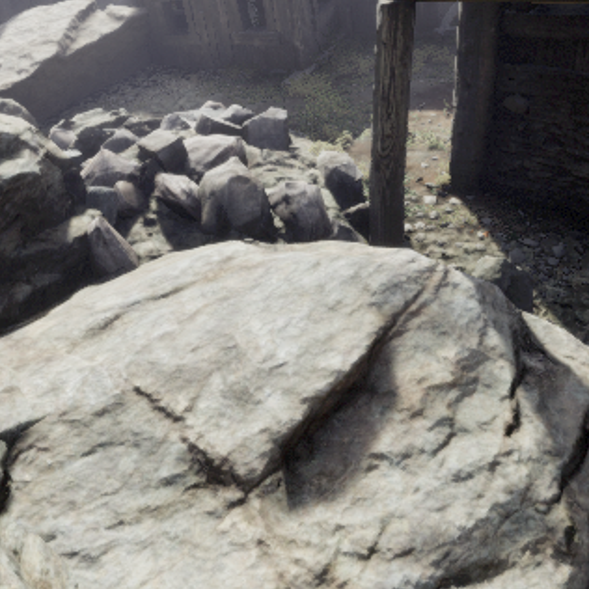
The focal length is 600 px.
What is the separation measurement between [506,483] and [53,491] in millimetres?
3369

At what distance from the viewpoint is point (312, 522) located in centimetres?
475

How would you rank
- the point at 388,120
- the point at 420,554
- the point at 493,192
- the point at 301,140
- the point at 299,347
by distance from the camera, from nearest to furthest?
the point at 420,554 → the point at 299,347 → the point at 388,120 → the point at 493,192 → the point at 301,140

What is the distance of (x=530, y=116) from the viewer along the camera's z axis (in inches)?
337

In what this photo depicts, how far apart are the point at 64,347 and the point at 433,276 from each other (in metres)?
3.62

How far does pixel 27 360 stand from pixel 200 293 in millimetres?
1827

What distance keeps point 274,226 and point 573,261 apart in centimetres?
383

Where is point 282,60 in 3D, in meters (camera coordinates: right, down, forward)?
(-0.27, -5.67, 13.79)

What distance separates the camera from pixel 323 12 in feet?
44.8

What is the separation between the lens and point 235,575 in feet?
14.4

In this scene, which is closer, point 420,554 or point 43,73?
point 420,554

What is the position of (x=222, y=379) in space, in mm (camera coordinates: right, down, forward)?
(-640, 682, 5261)

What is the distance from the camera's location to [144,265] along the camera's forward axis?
26.3ft

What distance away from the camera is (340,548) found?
4.64 m

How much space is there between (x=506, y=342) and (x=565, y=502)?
125 centimetres

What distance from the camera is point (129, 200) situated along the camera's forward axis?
28.4 feet

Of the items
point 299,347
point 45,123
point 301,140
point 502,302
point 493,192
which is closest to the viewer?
point 299,347

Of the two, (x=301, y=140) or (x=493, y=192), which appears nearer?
(x=493, y=192)

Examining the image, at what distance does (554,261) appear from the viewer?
8.38 meters

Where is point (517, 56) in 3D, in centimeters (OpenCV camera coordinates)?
(296, -325, 819)

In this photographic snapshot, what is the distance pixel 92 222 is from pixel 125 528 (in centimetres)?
453

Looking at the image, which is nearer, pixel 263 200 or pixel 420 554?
pixel 420 554

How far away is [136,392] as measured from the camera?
17.2 ft
